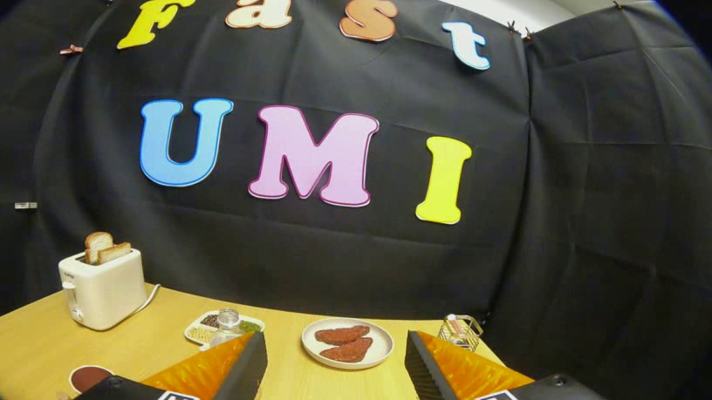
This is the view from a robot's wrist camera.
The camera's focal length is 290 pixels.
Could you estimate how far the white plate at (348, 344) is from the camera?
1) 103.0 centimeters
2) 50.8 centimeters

2) 50.8 centimeters

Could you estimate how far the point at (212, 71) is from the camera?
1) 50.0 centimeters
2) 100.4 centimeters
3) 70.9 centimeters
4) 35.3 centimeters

3) 70.9 centimeters

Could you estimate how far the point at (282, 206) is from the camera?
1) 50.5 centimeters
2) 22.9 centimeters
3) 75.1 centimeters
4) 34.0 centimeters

3) 75.1 centimeters

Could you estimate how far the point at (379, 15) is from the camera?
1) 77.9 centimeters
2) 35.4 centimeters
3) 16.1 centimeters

1) 77.9 centimeters

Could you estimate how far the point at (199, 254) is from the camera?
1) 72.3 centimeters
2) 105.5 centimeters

1) 72.3 centimeters

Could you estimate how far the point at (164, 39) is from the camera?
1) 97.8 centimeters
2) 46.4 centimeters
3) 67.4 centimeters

3) 67.4 centimeters

